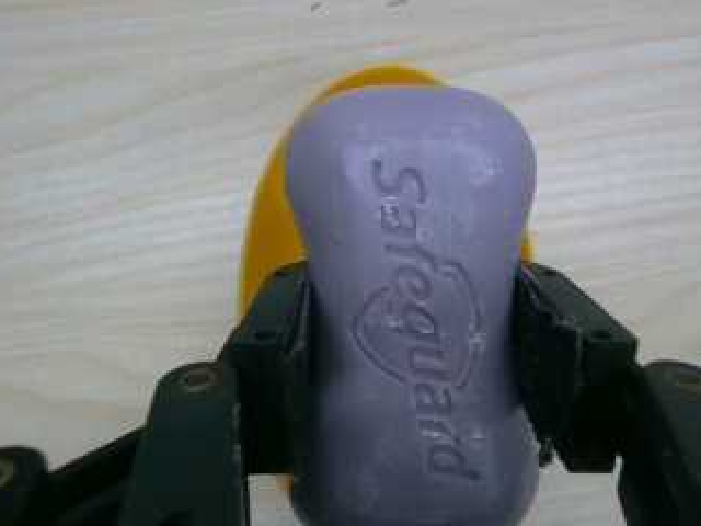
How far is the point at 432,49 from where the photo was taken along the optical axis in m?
0.19

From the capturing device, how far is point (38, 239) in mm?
182

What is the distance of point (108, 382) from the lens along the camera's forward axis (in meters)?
0.18

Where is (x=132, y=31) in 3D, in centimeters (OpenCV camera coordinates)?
(-8.7, -9.2, 19.1)

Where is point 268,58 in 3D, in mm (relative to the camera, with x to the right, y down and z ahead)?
(-32, -82, 190)

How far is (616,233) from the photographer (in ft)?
0.59

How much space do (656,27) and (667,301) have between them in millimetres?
113

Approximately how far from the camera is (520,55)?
0.19 meters

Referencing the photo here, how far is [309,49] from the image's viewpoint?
0.19m

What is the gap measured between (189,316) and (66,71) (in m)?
0.11

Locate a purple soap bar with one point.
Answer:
(412,296)

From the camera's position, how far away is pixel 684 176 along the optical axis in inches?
7.15

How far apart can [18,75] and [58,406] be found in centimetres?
12.9

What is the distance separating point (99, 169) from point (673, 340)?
0.752 feet

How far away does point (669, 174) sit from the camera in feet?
0.60
